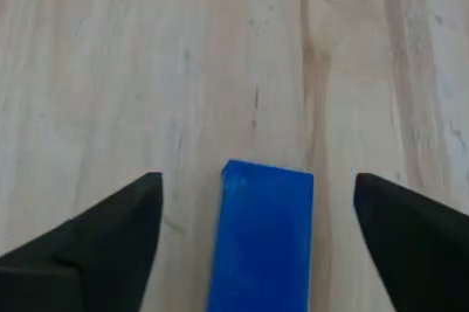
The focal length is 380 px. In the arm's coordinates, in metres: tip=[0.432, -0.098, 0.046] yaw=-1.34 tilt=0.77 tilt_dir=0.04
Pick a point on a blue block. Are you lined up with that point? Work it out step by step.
Blue block: at (262, 244)
Spot straight below the gripper: (236, 204)
Offset right in the image: about 0.009 m
Offset up in the image: about -0.013 m
Image right, in the arm's axes = (cos(yaw), sin(yaw)) = (cos(-1.34), sin(-1.34)) = (0.229, -0.973)
Image up, in the arm's axes = (-sin(yaw), cos(yaw)) = (0.973, 0.229)
Move = offset right * image right + offset up * image up = 0.009 * (0.229, -0.973) + (-0.013) * (0.973, 0.229) = (-0.011, -0.012) m
Target = tip + move = (0.432, -0.098) + (-0.011, -0.012) = (0.421, -0.110) m
Length of the move = sqrt((-0.011)^2 + (-0.012)^2) = 0.016 m
Lined up (within 0.02 m)? 0.016 < 0.02, so yes
